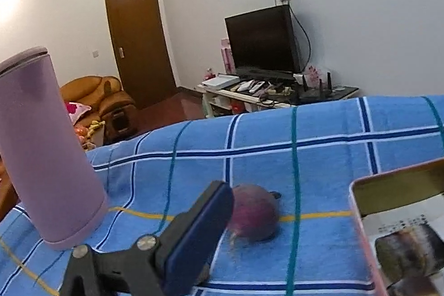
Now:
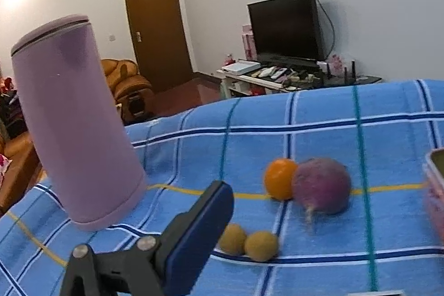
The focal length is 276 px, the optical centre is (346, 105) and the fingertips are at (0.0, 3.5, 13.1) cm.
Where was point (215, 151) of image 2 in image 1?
[164, 175]
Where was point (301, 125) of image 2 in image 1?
[239, 149]
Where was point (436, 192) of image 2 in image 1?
[358, 224]
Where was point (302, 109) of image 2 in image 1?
[242, 132]
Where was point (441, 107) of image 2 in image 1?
[382, 126]
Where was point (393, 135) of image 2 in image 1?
[329, 158]
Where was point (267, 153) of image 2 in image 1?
[208, 177]
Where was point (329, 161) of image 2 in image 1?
[254, 188]
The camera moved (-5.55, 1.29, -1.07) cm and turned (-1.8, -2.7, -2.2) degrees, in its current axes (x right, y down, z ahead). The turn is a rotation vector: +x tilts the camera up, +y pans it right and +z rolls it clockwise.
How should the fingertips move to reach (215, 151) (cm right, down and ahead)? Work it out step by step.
Same point in image 1: (164, 175)
Lens distortion: too large to triangulate
Estimated depth ≈ 29.5 cm
Right of the camera ≈ -15.5 cm
Down from the camera ≈ 5.5 cm
From the fingertips = (right, down, depth) - fingertips = (-15.5, 5.5, 29.5) - (0.0, 3.5, 13.1) = (-15.5, 2.0, 16.4) cm
Is that point where the fingertips would close? no
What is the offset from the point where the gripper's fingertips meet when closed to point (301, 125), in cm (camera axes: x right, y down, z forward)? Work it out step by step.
Same point in image 1: (239, 149)
Lens distortion: too large to triangulate
Estimated depth ≈ 30.6 cm
Right of the camera = (x - centre x) × depth / focal length = (301 - 346) × 30.6 / 276 = -5.0 cm
Down from the camera = (y - centre y) × depth / focal length = (125 - 105) × 30.6 / 276 = 2.2 cm
From the fingertips = (right, down, depth) - fingertips = (-5.0, 2.2, 30.6) - (0.0, 3.5, 13.1) = (-5.0, -1.3, 17.5) cm
Is that point where the fingertips would close? no
